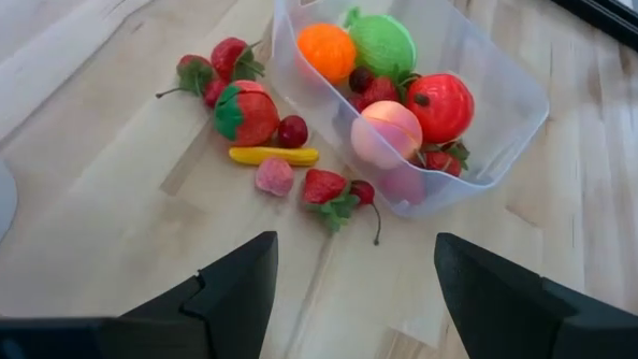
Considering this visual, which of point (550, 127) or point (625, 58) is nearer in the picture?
point (550, 127)

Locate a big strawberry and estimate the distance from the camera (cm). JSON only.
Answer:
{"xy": [244, 112], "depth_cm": 23.2}

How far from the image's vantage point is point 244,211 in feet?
0.795

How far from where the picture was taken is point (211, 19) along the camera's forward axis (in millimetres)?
310

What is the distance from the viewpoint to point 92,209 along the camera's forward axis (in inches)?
8.50

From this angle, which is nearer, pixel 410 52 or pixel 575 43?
pixel 410 52

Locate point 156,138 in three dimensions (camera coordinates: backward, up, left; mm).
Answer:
(-248, 29, 115)

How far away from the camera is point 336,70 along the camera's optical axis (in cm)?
28.8

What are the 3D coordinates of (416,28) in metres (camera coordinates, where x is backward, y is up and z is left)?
(-0.397, 0.172, -0.111)

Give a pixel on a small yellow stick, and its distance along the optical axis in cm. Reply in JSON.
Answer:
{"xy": [274, 156], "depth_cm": 24.6}

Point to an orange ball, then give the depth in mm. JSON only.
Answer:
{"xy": [328, 51], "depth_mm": 283}

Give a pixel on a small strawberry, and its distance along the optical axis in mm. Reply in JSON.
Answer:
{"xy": [323, 188], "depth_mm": 237}

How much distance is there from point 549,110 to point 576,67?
12.6cm

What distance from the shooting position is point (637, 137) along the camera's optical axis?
0.439 metres

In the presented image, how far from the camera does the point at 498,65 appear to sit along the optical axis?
0.415 m

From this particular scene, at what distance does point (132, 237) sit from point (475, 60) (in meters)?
0.395

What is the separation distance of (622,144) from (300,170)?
42.2cm

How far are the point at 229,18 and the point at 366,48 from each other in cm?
12.7

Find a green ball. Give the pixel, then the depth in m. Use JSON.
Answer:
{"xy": [380, 45], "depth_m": 0.299}

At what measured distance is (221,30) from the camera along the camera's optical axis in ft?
1.011

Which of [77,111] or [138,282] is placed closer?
[138,282]

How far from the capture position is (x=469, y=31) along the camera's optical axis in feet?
1.404
